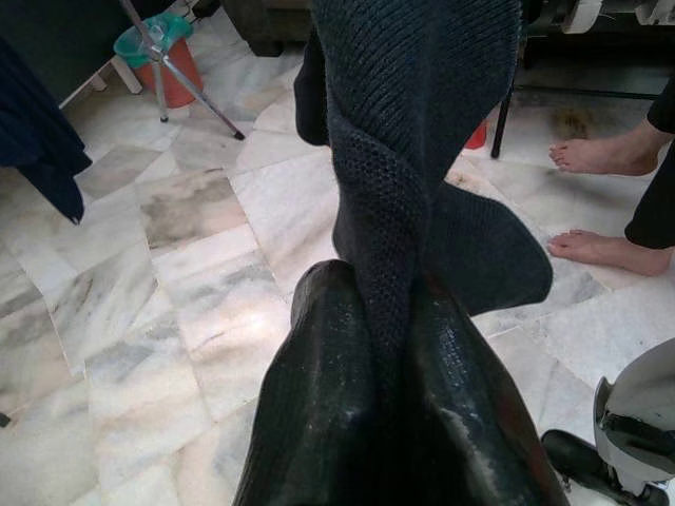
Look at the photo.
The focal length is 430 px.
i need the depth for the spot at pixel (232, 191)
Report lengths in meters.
1.300 m.
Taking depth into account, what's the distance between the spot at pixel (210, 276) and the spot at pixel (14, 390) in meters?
0.551 m.
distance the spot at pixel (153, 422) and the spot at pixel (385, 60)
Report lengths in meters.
1.045 m.
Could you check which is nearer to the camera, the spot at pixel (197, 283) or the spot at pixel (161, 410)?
The spot at pixel (161, 410).
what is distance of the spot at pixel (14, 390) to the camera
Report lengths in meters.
1.053 m.
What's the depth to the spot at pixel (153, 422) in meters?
0.930 m.
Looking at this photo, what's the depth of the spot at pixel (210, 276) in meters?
1.127 m.
